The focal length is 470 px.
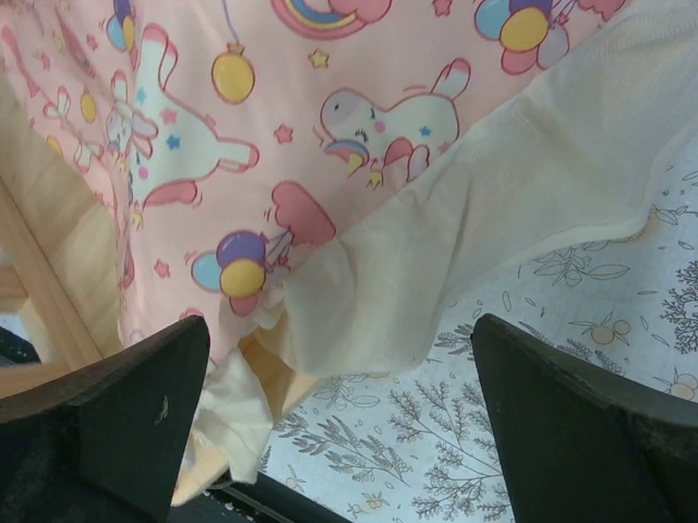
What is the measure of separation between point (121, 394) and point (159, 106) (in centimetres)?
10.0

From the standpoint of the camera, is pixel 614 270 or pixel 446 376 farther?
pixel 446 376

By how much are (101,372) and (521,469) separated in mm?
96

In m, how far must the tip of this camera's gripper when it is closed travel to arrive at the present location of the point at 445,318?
0.170

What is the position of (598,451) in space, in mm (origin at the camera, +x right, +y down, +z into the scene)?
(41, 31, 77)

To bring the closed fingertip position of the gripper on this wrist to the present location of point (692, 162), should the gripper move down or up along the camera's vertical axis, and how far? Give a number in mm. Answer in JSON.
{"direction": "up", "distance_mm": 74}

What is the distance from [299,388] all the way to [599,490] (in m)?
0.152

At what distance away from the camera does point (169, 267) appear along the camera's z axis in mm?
169

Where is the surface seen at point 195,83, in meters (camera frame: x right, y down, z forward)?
(-0.050, -0.058, 0.153)

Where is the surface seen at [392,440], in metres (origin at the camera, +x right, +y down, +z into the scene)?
(0.029, 0.120, 0.314)

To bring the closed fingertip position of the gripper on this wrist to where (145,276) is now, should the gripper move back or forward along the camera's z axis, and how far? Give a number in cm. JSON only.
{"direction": "forward", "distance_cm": 2.1}

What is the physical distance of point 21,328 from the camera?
18.53 inches

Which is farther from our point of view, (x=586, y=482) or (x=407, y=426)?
(x=407, y=426)

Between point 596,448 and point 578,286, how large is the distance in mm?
221

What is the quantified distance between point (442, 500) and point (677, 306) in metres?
0.181

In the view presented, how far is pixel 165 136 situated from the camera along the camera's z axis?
0.156m

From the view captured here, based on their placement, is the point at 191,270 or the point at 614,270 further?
the point at 614,270

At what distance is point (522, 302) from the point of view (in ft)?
0.945

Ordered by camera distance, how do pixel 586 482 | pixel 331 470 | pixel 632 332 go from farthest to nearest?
pixel 331 470 → pixel 632 332 → pixel 586 482

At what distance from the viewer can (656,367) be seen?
25.9 cm

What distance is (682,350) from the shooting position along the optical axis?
255 millimetres

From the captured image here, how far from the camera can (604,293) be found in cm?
27.2

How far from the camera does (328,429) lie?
13.10 inches

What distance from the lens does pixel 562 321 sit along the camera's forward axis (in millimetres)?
279

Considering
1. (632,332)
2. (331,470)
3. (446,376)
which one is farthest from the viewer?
(331,470)

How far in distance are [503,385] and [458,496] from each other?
0.211 metres

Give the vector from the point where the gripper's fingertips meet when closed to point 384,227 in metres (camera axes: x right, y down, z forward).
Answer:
(0.018, -0.034, 0.048)
